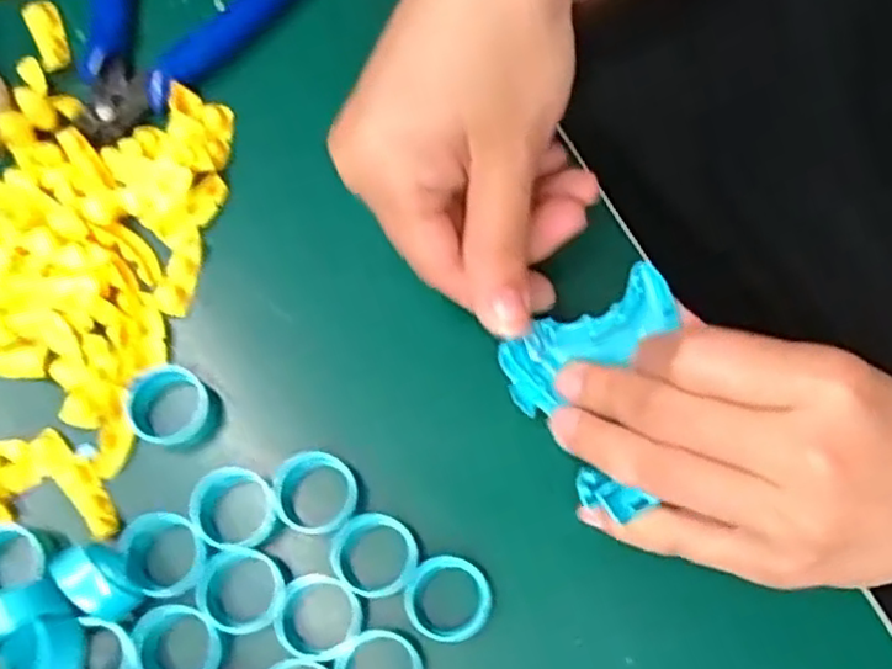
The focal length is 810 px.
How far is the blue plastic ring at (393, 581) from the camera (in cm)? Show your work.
Opposite edges: (328, 557), (420, 556)
Physical size ≈ 3.0 cm
Apparent size = √((420 − 328)² + (557 − 556)²) = 92 px
Distance from the camera = focal length × physical size ÷ apparent size = 810 × 3.0 ÷ 92 = 26.4 cm
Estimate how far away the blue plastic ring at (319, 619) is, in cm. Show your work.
Opposite edges: (274, 618), (364, 617)
Physical size ≈ 2.8 cm
Apparent size = √((364 − 274)² + (618 − 617)²) = 90 px
Distance from the camera = focal length × physical size ÷ apparent size = 810 × 2.8 ÷ 90 = 25.2 cm
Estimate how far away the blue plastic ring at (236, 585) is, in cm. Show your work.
Opposite edges: (194, 590), (284, 590)
Physical size ≈ 2.9 cm
Apparent size = 284 − 194 = 90 px
Distance from the camera = focal length × physical size ÷ apparent size = 810 × 2.9 ÷ 90 = 26.1 cm
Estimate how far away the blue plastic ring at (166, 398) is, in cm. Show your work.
Opposite edges: (124, 406), (221, 406)
Physical size ≈ 3.2 cm
Apparent size = 221 − 124 = 97 px
Distance from the camera = focal length × physical size ÷ apparent size = 810 × 3.2 ÷ 97 = 26.7 cm
